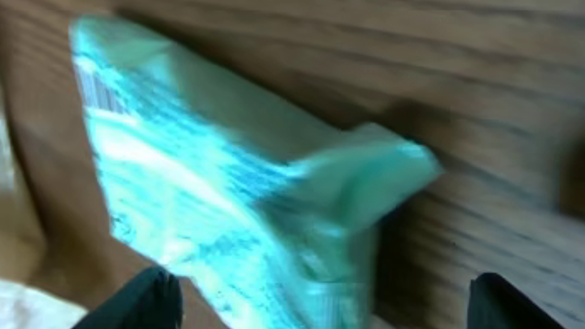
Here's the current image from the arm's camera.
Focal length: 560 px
The barcode, compared to the teal packet, appears on the left side in the image.
Looking at the image, the barcode is positioned relative to the teal packet in this vertical direction: up.
